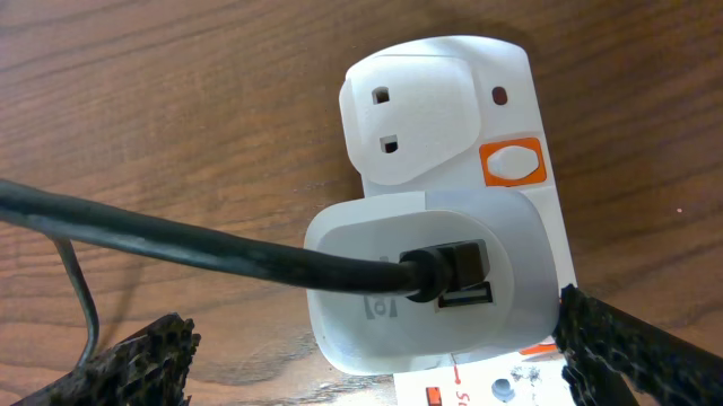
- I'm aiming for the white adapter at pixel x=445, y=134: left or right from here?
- right
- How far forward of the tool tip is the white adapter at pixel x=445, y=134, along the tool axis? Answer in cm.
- around 5.3 cm
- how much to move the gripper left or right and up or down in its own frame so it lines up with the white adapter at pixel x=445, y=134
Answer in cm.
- 3.0 cm to the right, 3.9 cm up
